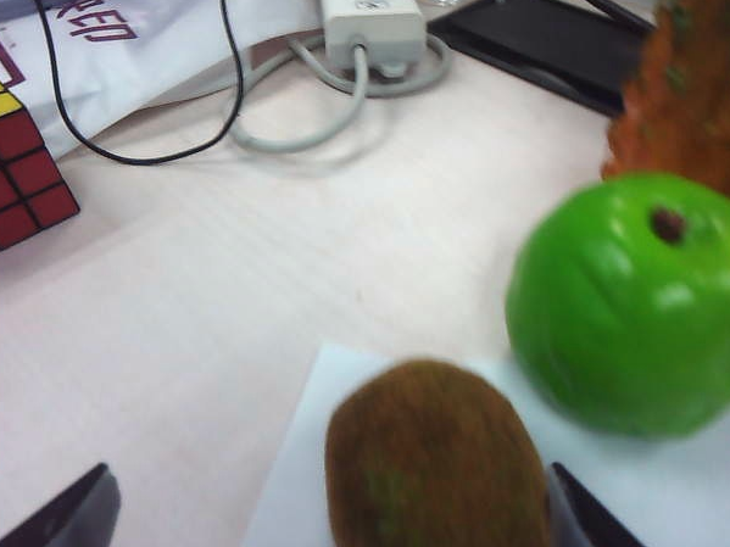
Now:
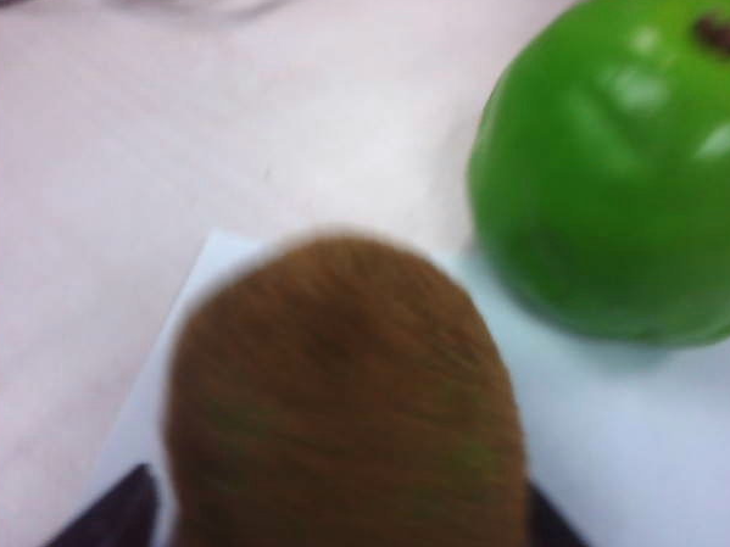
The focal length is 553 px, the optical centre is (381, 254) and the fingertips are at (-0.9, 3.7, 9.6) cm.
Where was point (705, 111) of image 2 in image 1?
[658, 278]
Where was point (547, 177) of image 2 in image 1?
[556, 319]
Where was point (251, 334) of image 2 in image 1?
[380, 428]
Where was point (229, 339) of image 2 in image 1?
[367, 432]
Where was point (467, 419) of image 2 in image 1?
[519, 483]
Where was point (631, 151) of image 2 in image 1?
[609, 306]
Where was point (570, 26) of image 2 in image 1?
[570, 213]
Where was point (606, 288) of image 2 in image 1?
[600, 397]
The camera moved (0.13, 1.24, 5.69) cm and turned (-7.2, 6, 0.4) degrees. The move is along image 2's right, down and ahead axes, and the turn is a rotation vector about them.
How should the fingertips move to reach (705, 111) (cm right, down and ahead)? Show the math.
In image 1: (658, 278)
Lens distortion: small
Without the rotation = (658, 278) rotated by (7.2, -6, -0.4) degrees = (589, 207)
Shift in x = 589 - 705 = -116 px
Pixels from centre = 589 - 381 = 208 px
Depth = (focal length × move right - pixels from centre × move ahead) / shift = (553 × 0.13 - 208 × 5.69) / (-116) = (71.89 - 1183.52) / (-116) = -1111.63 / (-116) = 9.6 cm
Right of the camera = (x - centre x) × depth / focal length = (705 - 381) × 9.6 / 553 = 5.6 cm
Down from the camera = (y - centre y) × depth / focal length = (111 - 254) × 9.6 / 553 = -2.5 cm
From the fingertips = (right, down, depth) - fingertips = (5.6, -2.5, 9.6) - (-0.9, 3.7, 9.6) = (6.5, -6.2, 0.0) cm
Would the fingertips close on that exact spot? no
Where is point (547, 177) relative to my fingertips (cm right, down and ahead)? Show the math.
In image 1: (556, 319)
Lens distortion: small
Without the rotation = (556, 319) rotated by (7.2, -6, -0.4) degrees = (493, 247)
Shift in y = 247 - 177 = 70 px
Pixels from centre = 247 - 254 = -7 px
Depth = (focal length × move down - pixels from centre × move ahead) / shift = (553 × 1.24 - (-7) × 5.69) / 70 = (685.72 - (-39.83)) / 70 = 725.55 / 70 = 10.4 cm
Right of the camera = (x - centre x) × depth / focal length = (547 - 381) × 10.4 / 553 = 3.1 cm
Down from the camera = (y - centre y) × depth / focal length = (177 - 254) × 10.4 / 553 = -1.4 cm
From the fingertips = (right, down, depth) - fingertips = (3.1, -1.4, 10.4) - (-0.9, 3.7, 9.6) = (4.0, -5.1, 0.8) cm
Would the fingertips close on that exact spot? no
